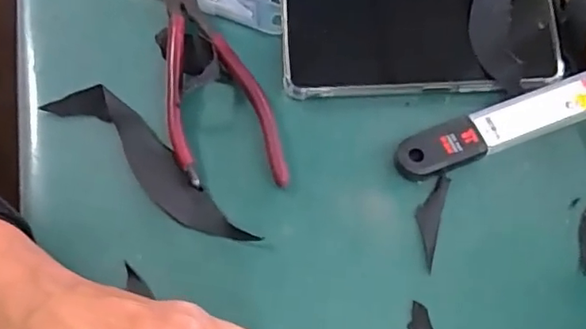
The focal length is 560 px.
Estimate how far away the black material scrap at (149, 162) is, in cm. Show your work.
Opposite edges: (69, 94), (247, 241)
Actual size: about 13.7 cm
Size in the image = sqrt((247 - 69)^2 + (241 - 94)^2) = 231 px
Depth = focal length * actual size / size in the image = 560 * 13.7 / 231 = 33.2 cm
